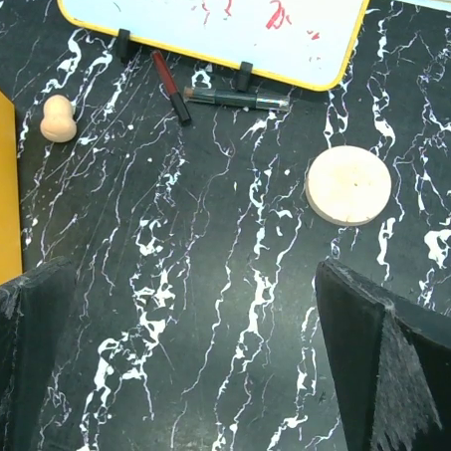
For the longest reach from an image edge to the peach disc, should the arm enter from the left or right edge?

left

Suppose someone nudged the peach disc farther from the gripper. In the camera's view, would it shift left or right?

right

